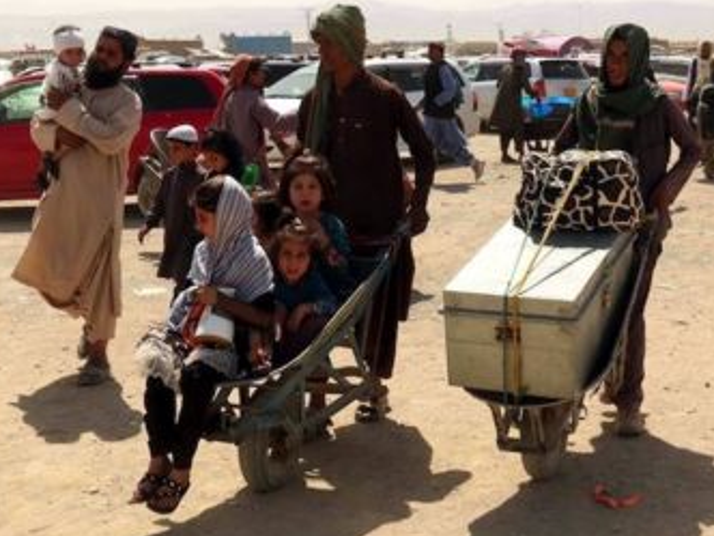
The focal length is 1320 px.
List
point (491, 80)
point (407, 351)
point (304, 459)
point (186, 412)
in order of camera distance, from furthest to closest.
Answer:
1. point (491, 80)
2. point (407, 351)
3. point (304, 459)
4. point (186, 412)

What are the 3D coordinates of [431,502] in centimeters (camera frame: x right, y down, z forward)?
(29, 94, 533)

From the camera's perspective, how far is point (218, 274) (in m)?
5.26

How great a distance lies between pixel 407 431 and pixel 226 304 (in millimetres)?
1499

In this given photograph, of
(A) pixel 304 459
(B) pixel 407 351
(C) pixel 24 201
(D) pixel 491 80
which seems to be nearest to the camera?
(A) pixel 304 459

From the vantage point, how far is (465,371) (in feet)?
16.6

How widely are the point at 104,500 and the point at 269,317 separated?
1037 millimetres

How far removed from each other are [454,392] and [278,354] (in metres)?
1.72

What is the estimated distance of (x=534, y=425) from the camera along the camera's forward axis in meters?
5.24

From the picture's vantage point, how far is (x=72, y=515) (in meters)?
5.22

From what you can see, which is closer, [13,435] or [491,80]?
[13,435]

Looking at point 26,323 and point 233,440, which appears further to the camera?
point 26,323

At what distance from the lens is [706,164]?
17.0 m

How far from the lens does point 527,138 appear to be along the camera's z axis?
20491 millimetres

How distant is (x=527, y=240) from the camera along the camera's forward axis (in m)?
5.50

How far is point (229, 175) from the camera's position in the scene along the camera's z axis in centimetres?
584

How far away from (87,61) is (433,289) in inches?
145

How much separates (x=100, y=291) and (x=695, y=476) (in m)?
3.26

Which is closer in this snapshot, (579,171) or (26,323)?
(579,171)

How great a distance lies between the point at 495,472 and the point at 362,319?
2.87 feet

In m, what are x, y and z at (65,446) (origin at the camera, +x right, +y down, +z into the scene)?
(-1.37, 0.84, 6.11)

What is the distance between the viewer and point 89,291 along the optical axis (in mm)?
7078

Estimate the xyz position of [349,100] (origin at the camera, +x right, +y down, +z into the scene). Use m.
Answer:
(-0.04, -0.77, 6.07)
